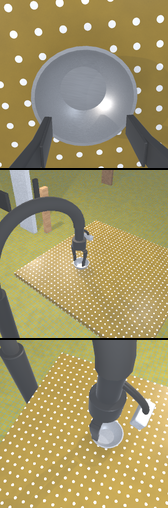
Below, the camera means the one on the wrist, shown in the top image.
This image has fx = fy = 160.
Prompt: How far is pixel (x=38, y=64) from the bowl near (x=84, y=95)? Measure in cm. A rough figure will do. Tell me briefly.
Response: About 6 cm.

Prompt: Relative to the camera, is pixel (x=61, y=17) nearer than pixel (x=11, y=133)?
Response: yes

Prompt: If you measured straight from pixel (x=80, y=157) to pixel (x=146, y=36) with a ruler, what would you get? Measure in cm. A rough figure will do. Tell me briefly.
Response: That's roughly 15 cm.

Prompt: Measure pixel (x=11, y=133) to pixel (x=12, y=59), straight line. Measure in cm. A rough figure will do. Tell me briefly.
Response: About 8 cm.

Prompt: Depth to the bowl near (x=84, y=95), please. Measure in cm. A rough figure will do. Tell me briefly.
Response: Close to 17 cm.

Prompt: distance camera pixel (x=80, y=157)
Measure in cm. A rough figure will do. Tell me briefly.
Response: Approximately 20 cm.

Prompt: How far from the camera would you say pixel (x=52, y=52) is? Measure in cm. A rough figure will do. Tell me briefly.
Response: The depth is 16 cm.

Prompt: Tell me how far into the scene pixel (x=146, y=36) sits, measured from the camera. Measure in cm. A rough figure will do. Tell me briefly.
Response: I'd estimate 16 cm.

